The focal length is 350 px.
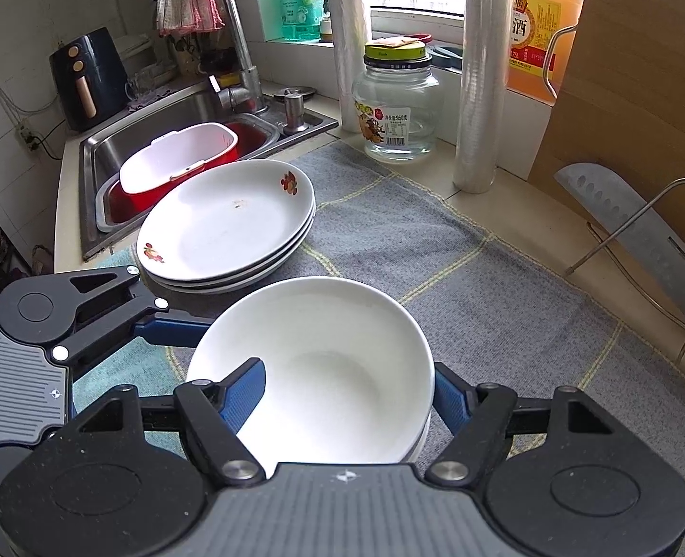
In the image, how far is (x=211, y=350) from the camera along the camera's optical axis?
149mm

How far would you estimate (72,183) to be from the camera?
0.55m

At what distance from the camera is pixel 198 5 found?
46.8 centimetres

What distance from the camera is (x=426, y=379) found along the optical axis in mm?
123

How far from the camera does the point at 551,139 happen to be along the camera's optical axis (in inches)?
10.15

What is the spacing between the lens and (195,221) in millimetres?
353

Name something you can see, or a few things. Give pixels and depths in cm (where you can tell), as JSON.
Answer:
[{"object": "sink", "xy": [123, 141], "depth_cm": 78.0}, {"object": "glass jar", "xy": [396, 114]}, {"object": "red-and-white tub", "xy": [176, 162], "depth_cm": 59.4}]

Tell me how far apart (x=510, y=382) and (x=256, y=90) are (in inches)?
24.56

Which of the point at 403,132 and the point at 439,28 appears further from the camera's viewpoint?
the point at 439,28

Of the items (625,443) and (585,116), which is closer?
(625,443)

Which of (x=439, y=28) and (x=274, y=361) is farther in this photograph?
(x=439, y=28)

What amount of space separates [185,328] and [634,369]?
0.32 metres

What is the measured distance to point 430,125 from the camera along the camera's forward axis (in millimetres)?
393

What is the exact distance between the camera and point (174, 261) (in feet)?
1.03

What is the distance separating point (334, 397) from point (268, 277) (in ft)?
0.57

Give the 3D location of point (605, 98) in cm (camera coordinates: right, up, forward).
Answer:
(21.5, 14.9, 20.3)

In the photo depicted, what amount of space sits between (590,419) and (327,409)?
0.11 m

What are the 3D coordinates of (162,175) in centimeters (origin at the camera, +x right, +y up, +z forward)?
(-33.7, 19.3, 58.6)
